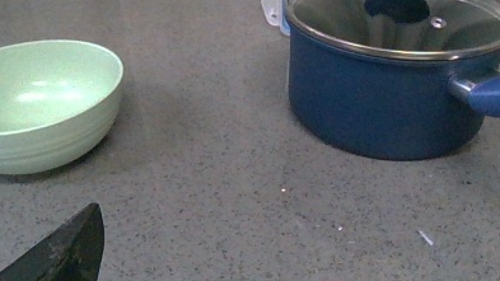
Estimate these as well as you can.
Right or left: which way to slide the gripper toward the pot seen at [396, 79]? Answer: right
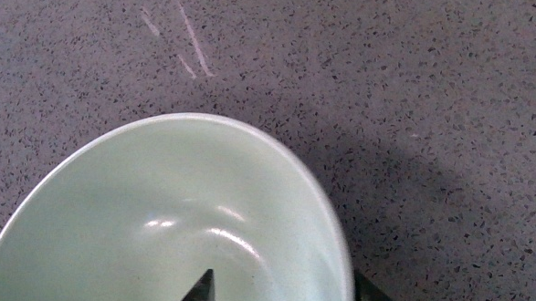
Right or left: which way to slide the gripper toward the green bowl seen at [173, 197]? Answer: left
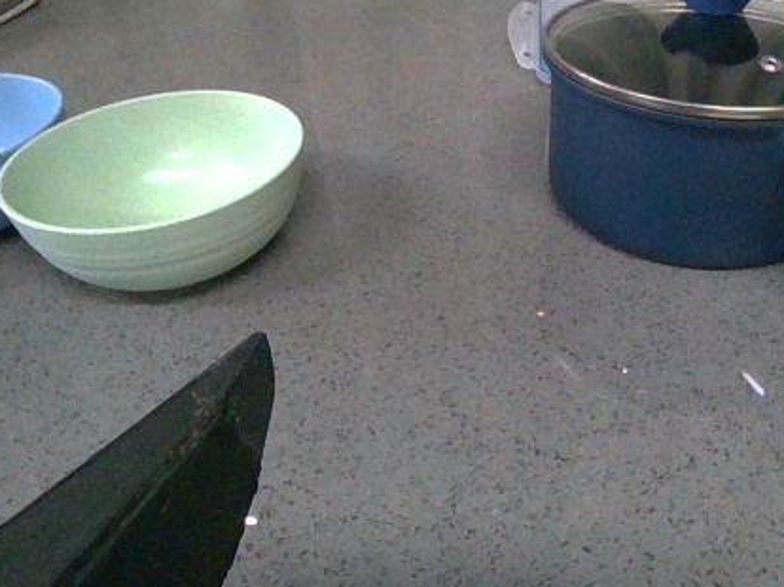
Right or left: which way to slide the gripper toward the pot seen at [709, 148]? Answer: right
